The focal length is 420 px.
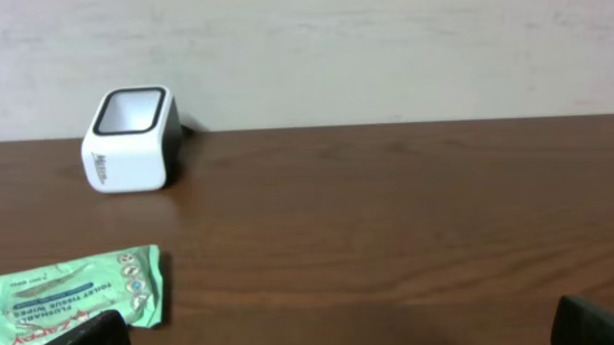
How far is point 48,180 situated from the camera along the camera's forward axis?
52.8cm

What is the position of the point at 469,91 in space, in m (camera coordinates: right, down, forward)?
(0.227, -0.113, 0.579)

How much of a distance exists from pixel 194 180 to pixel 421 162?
0.884 ft

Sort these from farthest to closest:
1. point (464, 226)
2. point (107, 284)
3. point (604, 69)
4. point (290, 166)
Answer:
point (604, 69)
point (290, 166)
point (464, 226)
point (107, 284)

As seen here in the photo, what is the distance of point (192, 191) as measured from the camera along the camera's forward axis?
0.48 meters

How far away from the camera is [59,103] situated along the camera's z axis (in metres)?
0.61

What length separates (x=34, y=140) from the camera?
64.2cm

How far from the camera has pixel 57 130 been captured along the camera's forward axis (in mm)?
632

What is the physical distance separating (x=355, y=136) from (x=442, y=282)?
287mm

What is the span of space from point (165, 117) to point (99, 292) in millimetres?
232

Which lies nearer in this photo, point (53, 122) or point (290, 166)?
point (290, 166)

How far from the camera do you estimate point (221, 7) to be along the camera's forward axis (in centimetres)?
54.0

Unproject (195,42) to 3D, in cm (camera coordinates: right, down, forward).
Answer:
(-14.4, -17.0, 56.3)

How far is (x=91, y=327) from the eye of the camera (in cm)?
8.4

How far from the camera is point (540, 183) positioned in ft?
1.44

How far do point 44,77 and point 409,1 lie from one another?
49.6 centimetres

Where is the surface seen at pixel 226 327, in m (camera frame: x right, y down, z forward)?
(-0.058, 0.113, 0.304)

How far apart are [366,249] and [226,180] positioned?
0.663ft

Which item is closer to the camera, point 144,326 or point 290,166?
point 144,326

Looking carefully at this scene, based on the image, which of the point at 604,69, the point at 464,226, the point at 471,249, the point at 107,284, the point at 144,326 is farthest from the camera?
the point at 604,69

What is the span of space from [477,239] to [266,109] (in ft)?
1.14

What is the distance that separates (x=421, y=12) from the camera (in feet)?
1.75

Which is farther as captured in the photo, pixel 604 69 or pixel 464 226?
pixel 604 69
